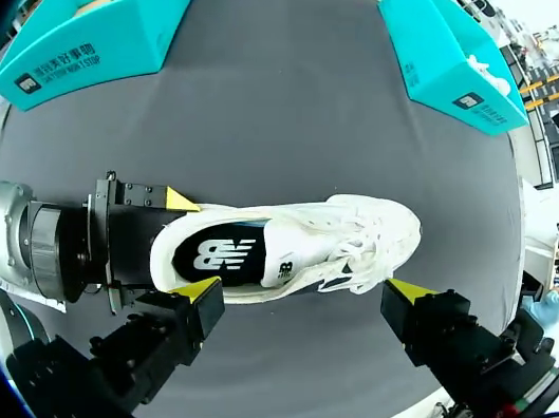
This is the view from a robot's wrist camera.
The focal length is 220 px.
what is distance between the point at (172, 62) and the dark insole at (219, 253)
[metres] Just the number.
0.261
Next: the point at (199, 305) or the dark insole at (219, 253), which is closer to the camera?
point at (199, 305)
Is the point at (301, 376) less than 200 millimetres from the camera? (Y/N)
N
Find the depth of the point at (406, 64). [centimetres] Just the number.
29.0
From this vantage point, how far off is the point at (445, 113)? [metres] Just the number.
0.326
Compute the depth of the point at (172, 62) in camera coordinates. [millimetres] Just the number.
233
